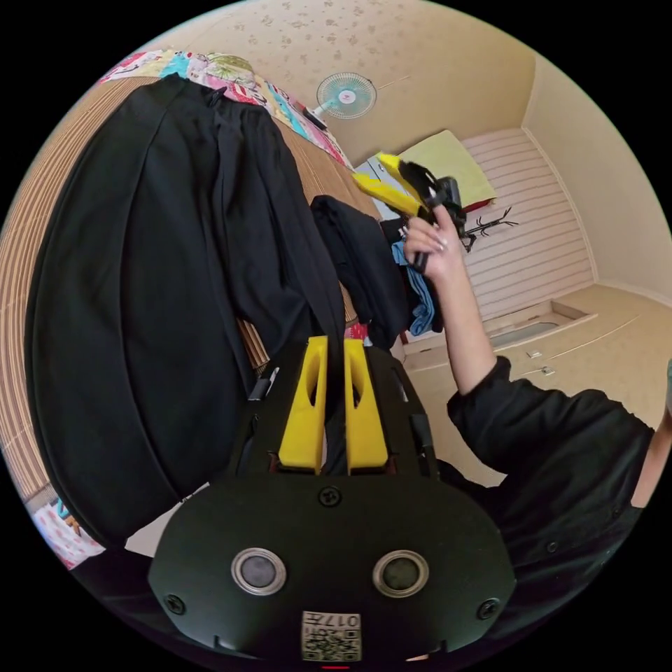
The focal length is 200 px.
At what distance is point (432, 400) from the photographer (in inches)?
49.02

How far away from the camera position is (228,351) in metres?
0.15

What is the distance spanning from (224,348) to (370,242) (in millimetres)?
395

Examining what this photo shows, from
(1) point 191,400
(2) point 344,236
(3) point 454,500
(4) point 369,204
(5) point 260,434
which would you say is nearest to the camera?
(3) point 454,500

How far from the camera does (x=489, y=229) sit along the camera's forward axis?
5.184ft

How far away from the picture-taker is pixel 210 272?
14.8cm

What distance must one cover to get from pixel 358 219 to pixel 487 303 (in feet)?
7.48

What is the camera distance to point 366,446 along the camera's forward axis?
0.214ft

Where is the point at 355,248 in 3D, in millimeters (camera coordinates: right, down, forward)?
(33, -192, 381)

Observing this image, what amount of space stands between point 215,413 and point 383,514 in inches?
5.77

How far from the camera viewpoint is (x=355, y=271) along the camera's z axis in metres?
0.41

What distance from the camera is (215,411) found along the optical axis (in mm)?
135

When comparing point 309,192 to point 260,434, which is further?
point 309,192

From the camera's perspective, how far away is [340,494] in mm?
46

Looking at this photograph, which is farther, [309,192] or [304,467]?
[309,192]

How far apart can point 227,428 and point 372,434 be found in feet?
0.44

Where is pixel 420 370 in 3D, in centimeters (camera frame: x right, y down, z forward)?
(75.1, 26.5, 172.5)

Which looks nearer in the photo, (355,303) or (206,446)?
(206,446)

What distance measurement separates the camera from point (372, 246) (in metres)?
0.42

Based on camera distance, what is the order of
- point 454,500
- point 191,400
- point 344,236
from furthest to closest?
point 344,236
point 191,400
point 454,500

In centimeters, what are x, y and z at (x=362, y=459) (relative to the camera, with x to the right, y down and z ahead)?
(0.8, 4.1, 6.1)

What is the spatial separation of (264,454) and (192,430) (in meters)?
0.10

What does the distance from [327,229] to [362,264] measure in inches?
4.46
